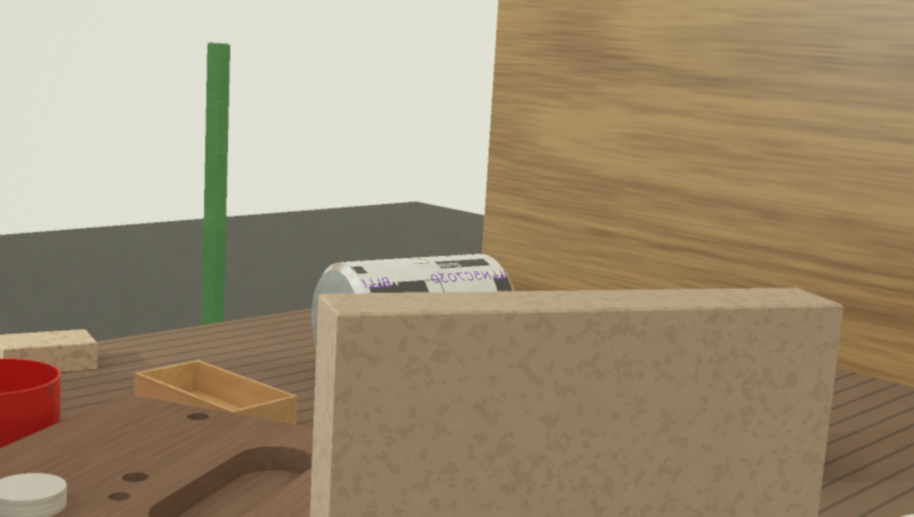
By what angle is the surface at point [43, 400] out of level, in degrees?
90

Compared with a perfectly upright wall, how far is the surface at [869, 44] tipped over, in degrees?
0

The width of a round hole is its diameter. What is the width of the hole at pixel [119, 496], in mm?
9

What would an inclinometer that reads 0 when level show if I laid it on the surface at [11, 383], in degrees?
90

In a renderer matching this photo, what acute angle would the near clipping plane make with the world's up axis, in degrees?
11

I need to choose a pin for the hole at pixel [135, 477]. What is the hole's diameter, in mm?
11

